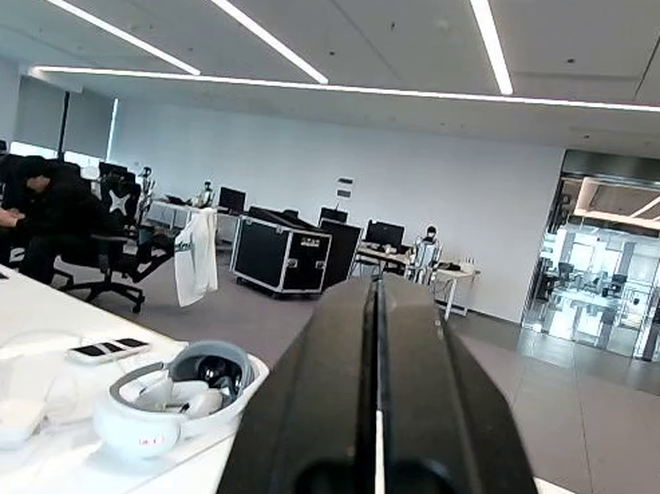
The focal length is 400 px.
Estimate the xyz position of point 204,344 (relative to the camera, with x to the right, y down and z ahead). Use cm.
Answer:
(-23.7, 18.7, 79.5)

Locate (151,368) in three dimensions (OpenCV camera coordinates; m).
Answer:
(-0.315, 0.219, 0.757)

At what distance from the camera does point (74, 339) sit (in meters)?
0.964

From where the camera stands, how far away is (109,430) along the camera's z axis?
60.6 centimetres

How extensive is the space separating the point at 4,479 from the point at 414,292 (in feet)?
2.205

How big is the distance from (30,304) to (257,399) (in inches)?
52.25

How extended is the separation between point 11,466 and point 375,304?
68.8cm

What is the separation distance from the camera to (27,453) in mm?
586

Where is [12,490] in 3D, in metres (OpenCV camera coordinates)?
(-0.378, 0.292, 0.514)

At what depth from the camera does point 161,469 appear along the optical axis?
1.932ft

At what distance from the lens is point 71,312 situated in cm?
113.1

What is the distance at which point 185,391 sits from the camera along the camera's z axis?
734mm

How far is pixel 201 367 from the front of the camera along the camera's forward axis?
81.8 cm

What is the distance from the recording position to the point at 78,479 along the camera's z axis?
548mm

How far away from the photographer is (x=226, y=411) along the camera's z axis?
0.660 meters
